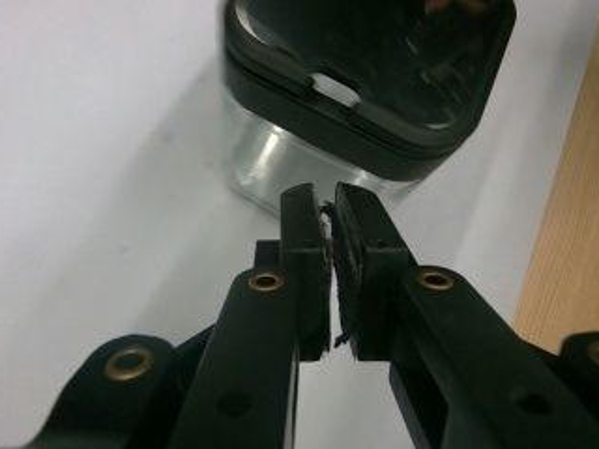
measured depth of the spot at (360, 247): 0.083 metres
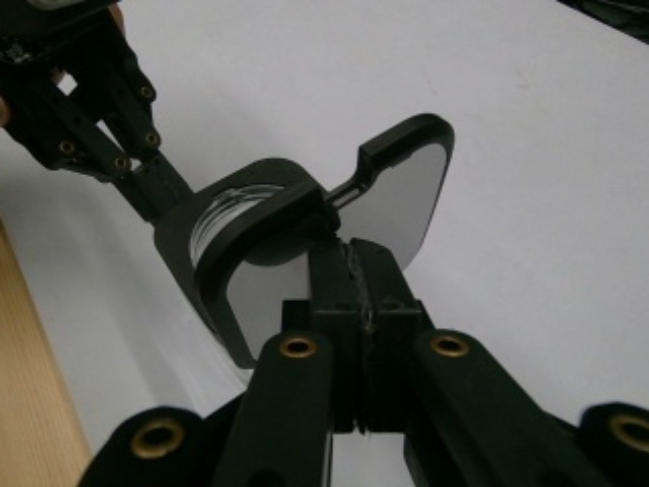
measured depth of the spot at (625, 230): 0.283 metres
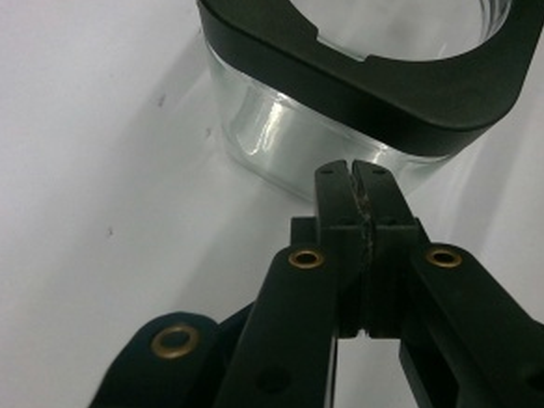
measured depth of the spot at (172, 176): 0.157 metres
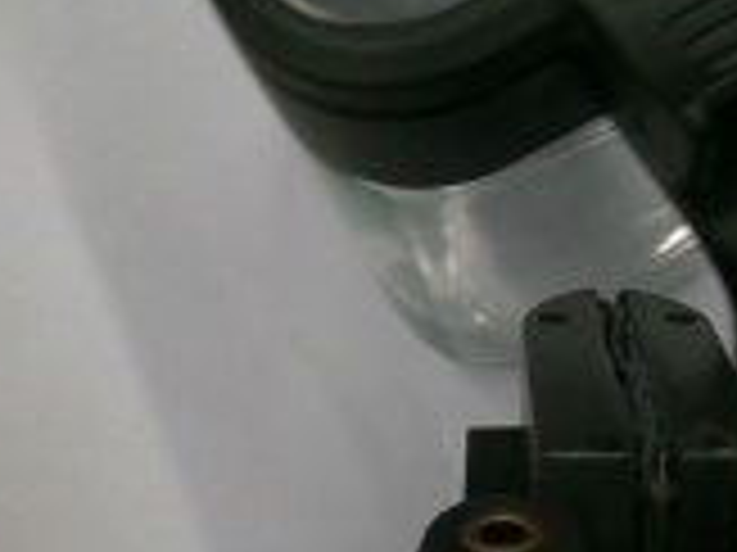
measured depth of the spot at (685, 423): 0.077 metres
